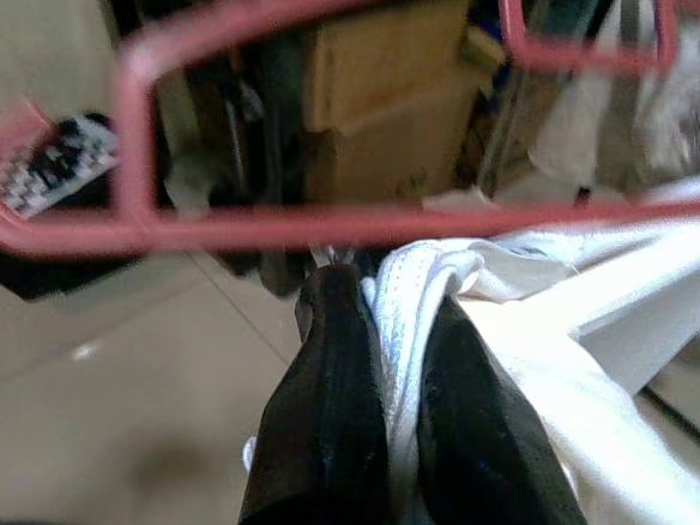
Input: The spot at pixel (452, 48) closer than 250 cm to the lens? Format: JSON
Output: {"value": true}
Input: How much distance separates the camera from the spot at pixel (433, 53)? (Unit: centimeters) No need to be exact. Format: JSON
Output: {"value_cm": 106}
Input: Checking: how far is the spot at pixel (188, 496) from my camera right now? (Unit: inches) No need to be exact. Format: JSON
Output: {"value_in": 33}
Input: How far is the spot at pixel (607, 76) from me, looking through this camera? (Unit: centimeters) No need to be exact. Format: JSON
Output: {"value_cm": 69}
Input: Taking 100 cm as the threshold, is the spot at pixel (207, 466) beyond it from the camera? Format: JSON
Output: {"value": false}
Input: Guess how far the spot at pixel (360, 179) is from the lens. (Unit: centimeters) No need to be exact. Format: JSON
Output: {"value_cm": 107}
